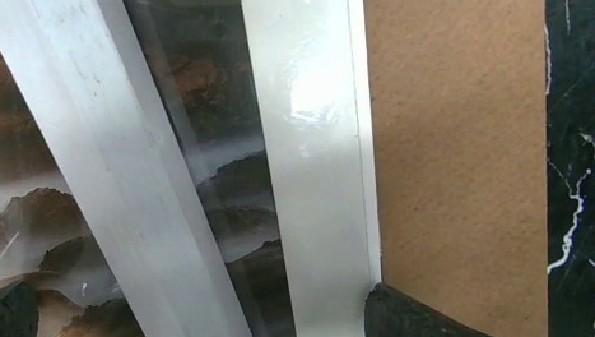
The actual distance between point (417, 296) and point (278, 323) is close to 40 mm.
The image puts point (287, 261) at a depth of 146 mm.
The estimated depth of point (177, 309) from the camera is 131 mm.
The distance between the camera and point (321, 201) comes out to 140 mm.
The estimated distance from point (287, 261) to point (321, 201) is 19 mm.
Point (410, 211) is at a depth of 147 mm.
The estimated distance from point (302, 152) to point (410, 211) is 34 mm.
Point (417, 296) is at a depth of 159 mm.
